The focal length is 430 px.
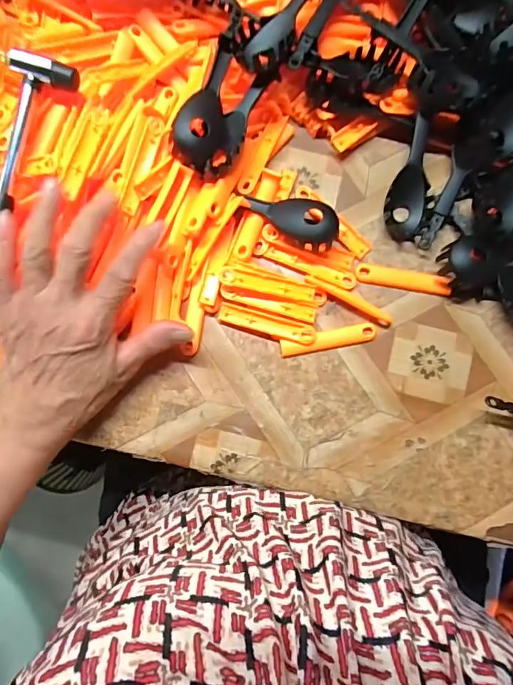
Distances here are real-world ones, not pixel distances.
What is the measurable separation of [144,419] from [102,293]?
103 millimetres

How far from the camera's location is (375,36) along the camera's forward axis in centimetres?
32.5

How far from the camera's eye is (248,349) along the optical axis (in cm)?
34.2

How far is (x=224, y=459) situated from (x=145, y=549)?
0.269 ft

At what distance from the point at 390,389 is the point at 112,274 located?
22.3 centimetres

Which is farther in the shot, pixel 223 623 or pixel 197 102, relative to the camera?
pixel 197 102

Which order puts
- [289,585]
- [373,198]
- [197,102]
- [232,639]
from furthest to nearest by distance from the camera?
[373,198] → [197,102] → [289,585] → [232,639]

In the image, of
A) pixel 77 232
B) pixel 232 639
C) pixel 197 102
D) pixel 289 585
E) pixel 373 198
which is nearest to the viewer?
pixel 232 639

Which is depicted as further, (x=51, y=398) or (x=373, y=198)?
(x=373, y=198)

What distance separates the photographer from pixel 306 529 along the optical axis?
0.29 meters

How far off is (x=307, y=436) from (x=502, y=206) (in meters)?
0.23

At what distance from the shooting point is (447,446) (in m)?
0.34

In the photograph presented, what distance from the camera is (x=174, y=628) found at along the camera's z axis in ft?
0.65

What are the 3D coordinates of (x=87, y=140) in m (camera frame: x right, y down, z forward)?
(-0.124, -0.149, 0.319)

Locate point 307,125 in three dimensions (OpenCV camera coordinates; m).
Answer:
(0.042, -0.180, 0.360)

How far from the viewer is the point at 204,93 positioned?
32.3 cm

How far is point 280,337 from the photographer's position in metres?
0.34

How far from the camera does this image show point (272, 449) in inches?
13.07

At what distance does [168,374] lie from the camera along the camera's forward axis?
339 mm

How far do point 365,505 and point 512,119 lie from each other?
1.027 feet

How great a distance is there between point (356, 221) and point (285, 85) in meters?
0.12

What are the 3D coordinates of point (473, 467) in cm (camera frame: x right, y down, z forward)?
(16.9, 9.7, 33.6)

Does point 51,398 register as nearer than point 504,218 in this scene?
Yes
